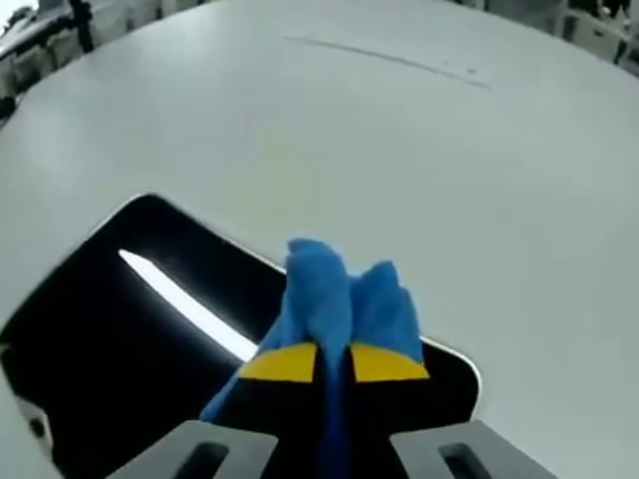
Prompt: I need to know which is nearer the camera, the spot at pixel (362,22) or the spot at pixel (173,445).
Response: The spot at pixel (173,445).

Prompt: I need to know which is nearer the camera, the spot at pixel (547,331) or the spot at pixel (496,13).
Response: The spot at pixel (547,331).

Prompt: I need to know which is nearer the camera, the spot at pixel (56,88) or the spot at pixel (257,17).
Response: The spot at pixel (56,88).

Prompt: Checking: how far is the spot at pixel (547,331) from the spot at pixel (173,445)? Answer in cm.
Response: 17 cm.

